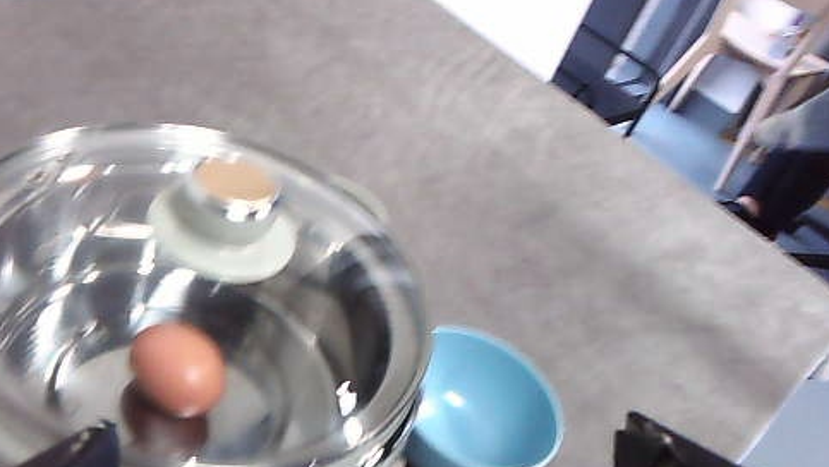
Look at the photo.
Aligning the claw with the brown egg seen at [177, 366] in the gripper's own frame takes 101 mm left and 113 mm down.
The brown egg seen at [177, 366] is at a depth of 412 mm.
